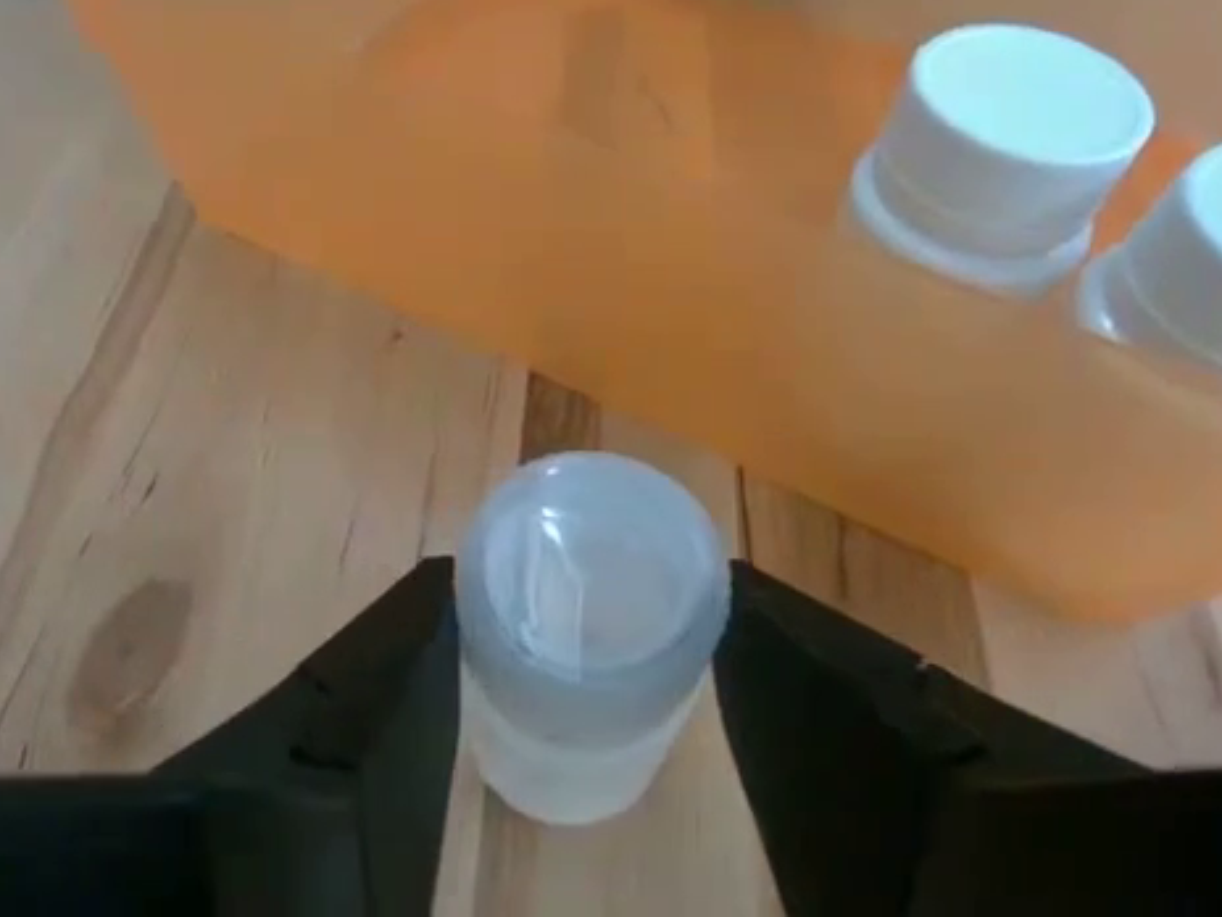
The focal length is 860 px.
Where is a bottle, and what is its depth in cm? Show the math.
Location: (1017, 127)
Edge pixels: (896, 100), (1099, 207)
Span in pixels = √((1099 − 896)² + (207 − 100)²) = 229 px
True span ≈ 3.3 cm
Depth = focal length × true span / span in pixels = 860 × 3.3 / 229 = 12.4 cm
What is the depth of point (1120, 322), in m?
0.123
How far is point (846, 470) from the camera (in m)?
0.155
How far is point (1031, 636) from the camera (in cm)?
15.4
